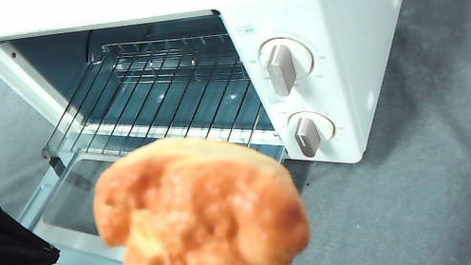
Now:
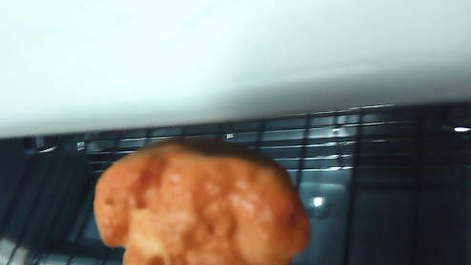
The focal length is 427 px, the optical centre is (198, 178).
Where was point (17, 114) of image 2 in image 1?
[108, 18]
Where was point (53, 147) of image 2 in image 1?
[100, 61]
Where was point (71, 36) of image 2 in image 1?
out of view
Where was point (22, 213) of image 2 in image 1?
[81, 95]
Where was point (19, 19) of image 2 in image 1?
out of view
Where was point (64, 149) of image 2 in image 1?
[105, 65]
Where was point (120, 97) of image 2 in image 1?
[134, 13]
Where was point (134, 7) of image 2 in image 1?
out of view
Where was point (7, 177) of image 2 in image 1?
[75, 74]
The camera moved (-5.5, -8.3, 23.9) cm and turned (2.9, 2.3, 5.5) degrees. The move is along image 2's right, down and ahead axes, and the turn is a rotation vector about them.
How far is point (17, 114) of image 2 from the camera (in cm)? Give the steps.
Same point in image 1: (108, 18)
Lens distortion: small
With the camera's turn undone = (108, 18) rotated by (-2.9, -2.3, -5.5) degrees = (78, 51)
Parallax in y = 51 - 114 = -63 px
Pixels from centre = 51 - 178 = -127 px
Depth = (focal length · move down - pixels from centre · move ahead) / parallax = (427 · (-8.3) - (-127) · 23.9) / (-63) = (-3544.1 - (-3035.3)) / (-63) = -508.8 / (-63) = 8.1 cm
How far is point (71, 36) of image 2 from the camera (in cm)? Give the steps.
Same point in image 1: out of view, so can't triangulate
Estimated depth ≈ 8.3 cm
